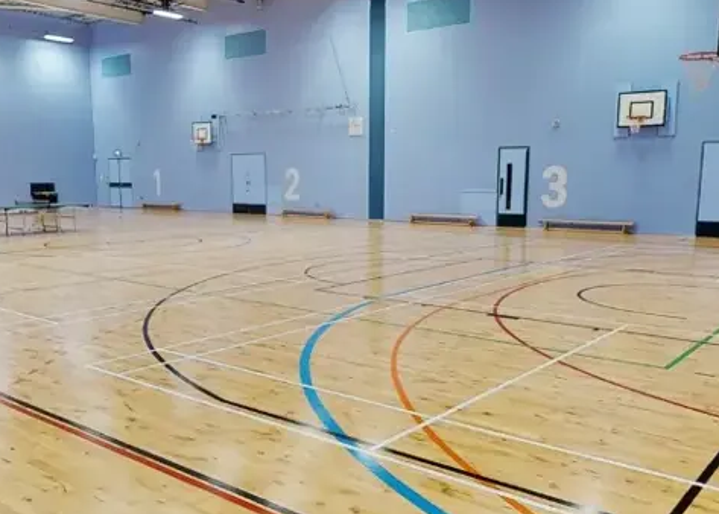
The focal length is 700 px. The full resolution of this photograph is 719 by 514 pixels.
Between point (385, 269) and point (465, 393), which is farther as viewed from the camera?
point (385, 269)

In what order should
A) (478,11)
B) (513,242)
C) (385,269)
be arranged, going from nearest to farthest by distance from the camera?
1. (385,269)
2. (513,242)
3. (478,11)

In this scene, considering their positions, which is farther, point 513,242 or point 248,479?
point 513,242

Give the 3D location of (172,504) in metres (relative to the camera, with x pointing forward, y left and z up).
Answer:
(3.06, 0.81, -1.08)

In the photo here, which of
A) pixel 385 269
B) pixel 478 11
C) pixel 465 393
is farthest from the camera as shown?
pixel 478 11

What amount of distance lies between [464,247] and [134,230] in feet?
28.1

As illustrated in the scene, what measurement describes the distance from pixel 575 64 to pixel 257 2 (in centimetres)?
1103

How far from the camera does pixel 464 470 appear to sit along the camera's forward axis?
330 centimetres

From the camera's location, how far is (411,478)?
3237 millimetres

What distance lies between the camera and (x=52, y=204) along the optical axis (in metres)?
16.5

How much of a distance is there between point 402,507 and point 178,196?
950 inches

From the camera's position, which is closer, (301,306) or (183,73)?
(301,306)

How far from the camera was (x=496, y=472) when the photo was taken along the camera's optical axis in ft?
10.7

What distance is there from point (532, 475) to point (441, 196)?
15784 millimetres

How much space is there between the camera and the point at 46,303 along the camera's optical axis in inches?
304

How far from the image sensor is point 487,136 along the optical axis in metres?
17.7

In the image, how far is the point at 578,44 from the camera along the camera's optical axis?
16150mm

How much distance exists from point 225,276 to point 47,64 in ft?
69.6

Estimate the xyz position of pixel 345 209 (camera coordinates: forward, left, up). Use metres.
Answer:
(20.81, 0.37, 1.40)

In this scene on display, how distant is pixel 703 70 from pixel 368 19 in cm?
940

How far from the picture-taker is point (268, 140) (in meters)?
22.7

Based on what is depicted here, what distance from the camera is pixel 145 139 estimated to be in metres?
26.7

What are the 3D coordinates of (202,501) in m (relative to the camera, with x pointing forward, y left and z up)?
(3.07, 0.68, -1.07)
